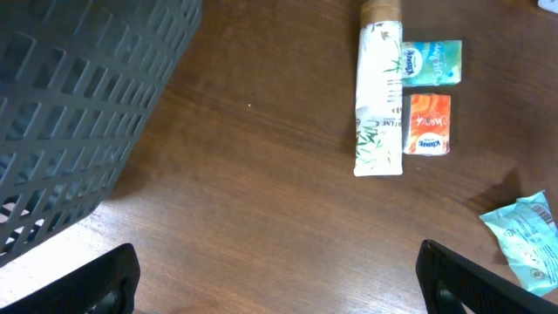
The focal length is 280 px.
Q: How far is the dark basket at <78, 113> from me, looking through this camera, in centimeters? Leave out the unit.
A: 22.3
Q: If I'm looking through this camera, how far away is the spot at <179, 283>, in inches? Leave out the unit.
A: 15.3
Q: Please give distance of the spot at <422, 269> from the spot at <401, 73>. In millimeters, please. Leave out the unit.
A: 292
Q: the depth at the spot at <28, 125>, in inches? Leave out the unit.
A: 7.0
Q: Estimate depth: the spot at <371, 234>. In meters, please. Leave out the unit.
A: 0.383
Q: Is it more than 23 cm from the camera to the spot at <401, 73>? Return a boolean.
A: True
